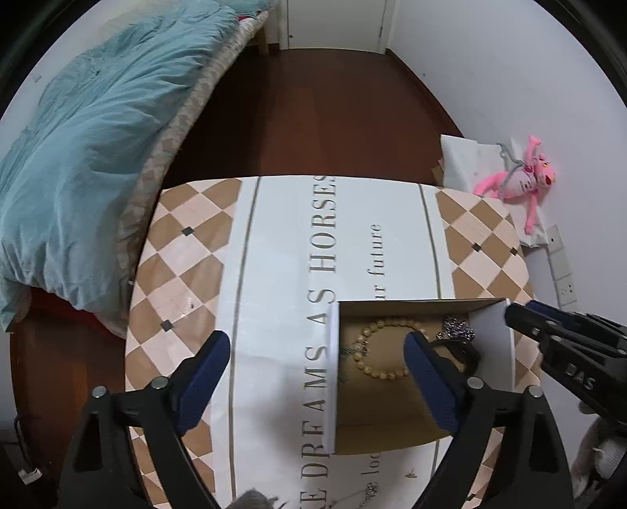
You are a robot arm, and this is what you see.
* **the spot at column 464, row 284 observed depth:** 25.6 centimetres
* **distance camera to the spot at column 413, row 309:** 20.4 centimetres
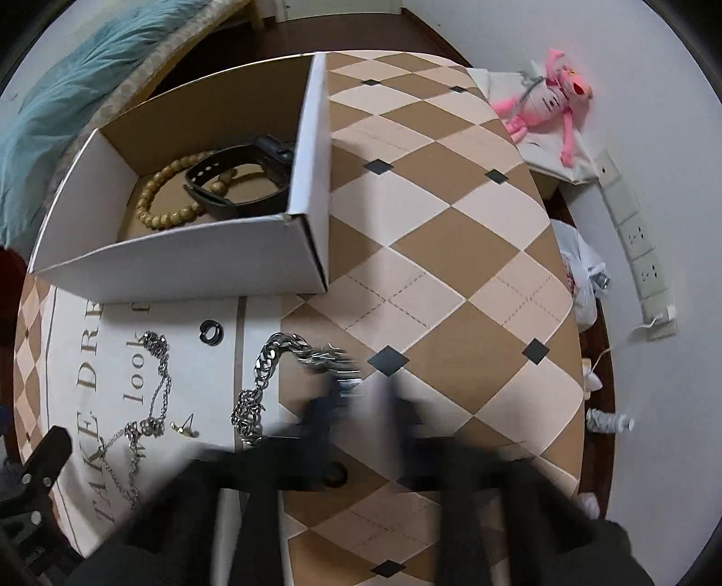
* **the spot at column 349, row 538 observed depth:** 10.5 centimetres
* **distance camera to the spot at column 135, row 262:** 8.5 centimetres
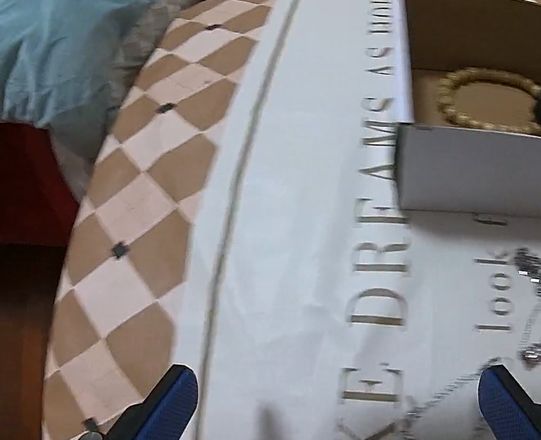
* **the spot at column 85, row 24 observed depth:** 28.1 centimetres
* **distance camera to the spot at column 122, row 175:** 25.2 centimetres
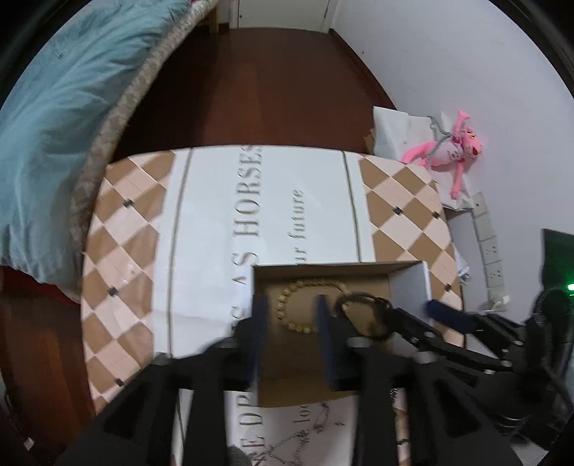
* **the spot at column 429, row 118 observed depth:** 68.6 centimetres
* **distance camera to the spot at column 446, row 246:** 29.0 centimetres
